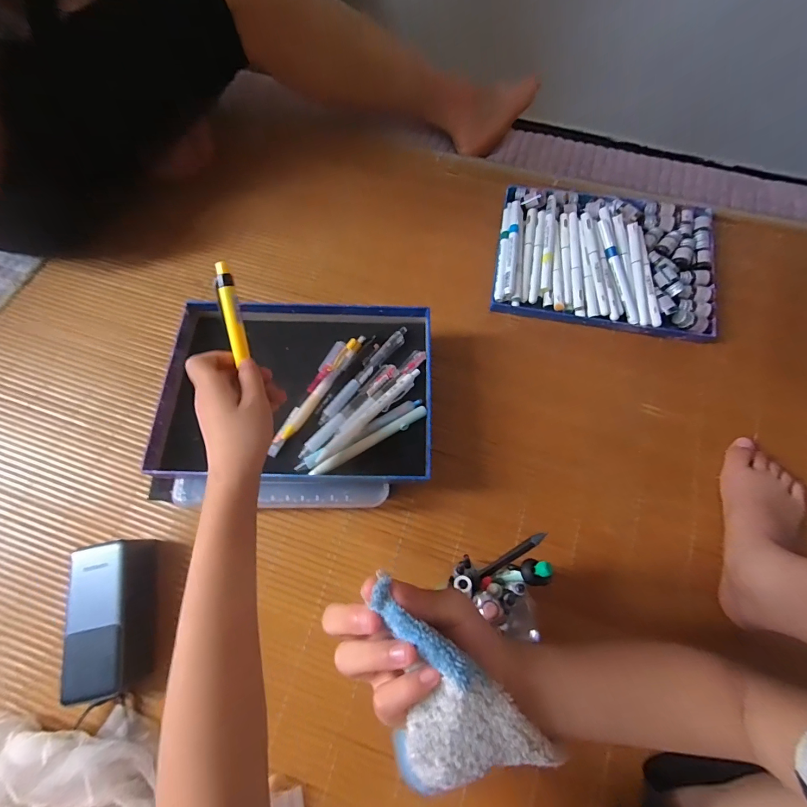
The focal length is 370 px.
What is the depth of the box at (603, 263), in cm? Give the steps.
Edge pixels: (496, 250), (716, 281)
True span parallel to the image plane ≈ 29.2 cm
Span in pixels = √((716 - 496)² + (281 - 250)²) = 222 px
Depth = focal length · true span / span in pixels = 370 · 29.2 / 222 = 48.7 cm
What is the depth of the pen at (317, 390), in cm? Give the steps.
Edge pixels: (361, 336), (268, 455)
True span parallel to the image plane ≈ 15.7 cm
Span in pixels = √((361 - 268)² + (455 - 336)²) = 151 px
Depth = focal length · true span / span in pixels = 370 · 15.7 / 151 = 38.5 cm
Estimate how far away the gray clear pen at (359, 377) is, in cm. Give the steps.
Edge pixels: (405, 328), (319, 423)
True span parallel to the image plane ≈ 13.8 cm
Span in pixels = √((405 - 319)² + (423 - 328)²) = 128 px
Depth = focal length · true span / span in pixels = 370 · 13.8 / 128 = 39.9 cm
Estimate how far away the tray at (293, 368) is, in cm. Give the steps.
Edge pixels: (161, 390), (432, 397)
True span parallel to the image plane ≈ 28.1 cm
Span in pixels = √((432 - 161)² + (397 - 390)²) = 271 px
Depth = focal length · true span / span in pixels = 370 · 28.1 / 271 = 38.4 cm
